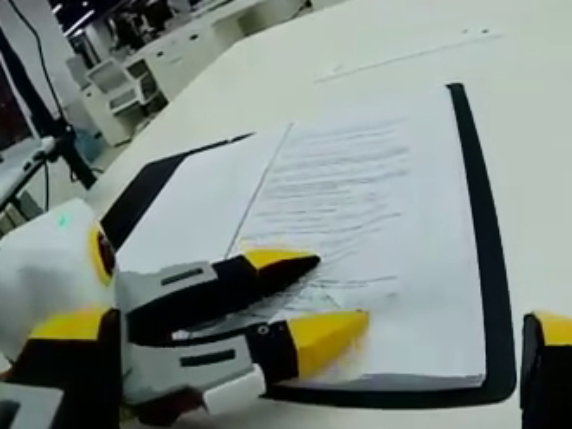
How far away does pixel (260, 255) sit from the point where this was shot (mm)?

232mm

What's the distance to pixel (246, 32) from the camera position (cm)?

296.0cm

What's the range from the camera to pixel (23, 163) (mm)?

467mm

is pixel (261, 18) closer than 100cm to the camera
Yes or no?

No

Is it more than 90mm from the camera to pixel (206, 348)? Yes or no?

Yes

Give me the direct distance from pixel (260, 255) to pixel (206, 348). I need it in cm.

8.0cm

